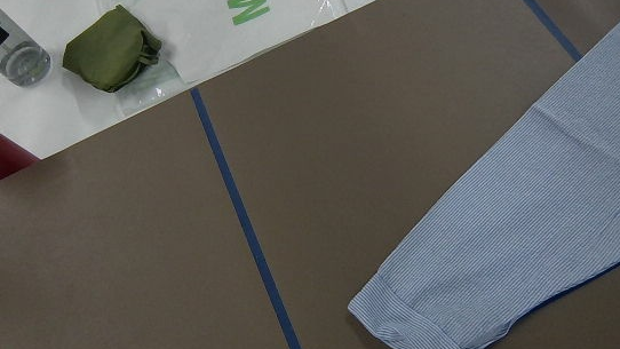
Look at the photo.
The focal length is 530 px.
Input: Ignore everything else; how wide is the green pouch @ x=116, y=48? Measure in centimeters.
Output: Approx. 11.3 cm.
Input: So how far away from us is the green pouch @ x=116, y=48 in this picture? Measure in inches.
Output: Approx. 30.0 in.
